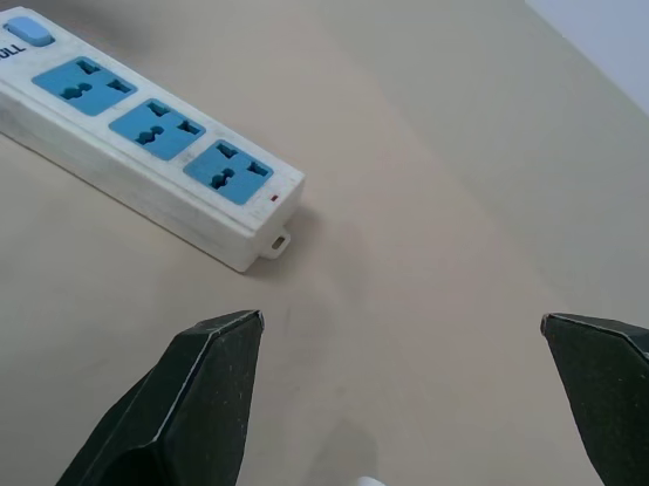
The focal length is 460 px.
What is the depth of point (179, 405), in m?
0.062
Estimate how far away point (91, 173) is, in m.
0.195
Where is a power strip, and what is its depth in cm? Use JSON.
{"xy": [74, 104], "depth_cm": 18.9}
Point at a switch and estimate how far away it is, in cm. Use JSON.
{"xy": [21, 26], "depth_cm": 19.9}
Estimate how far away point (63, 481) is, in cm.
5.5
